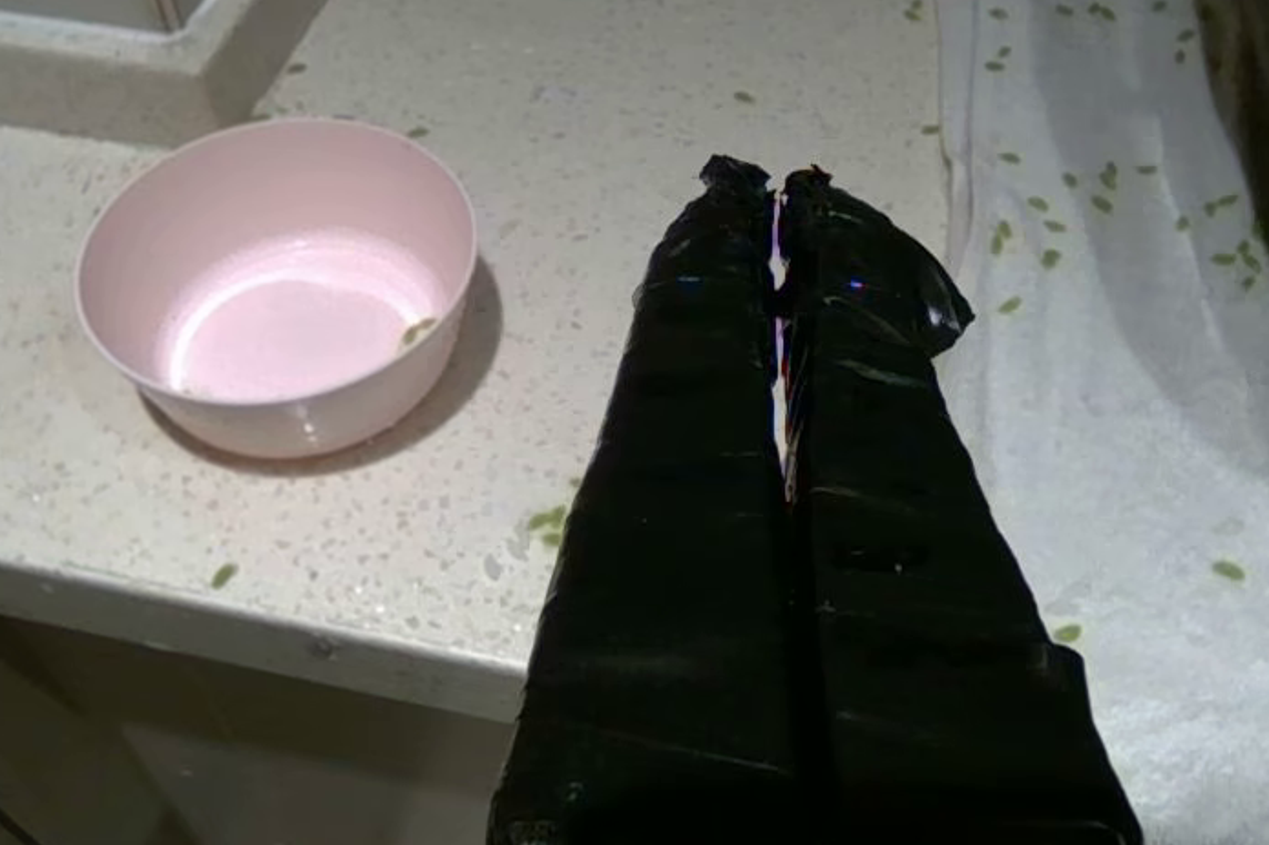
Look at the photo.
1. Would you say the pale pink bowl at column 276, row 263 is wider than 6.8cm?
Yes.
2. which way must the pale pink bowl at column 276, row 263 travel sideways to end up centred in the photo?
right
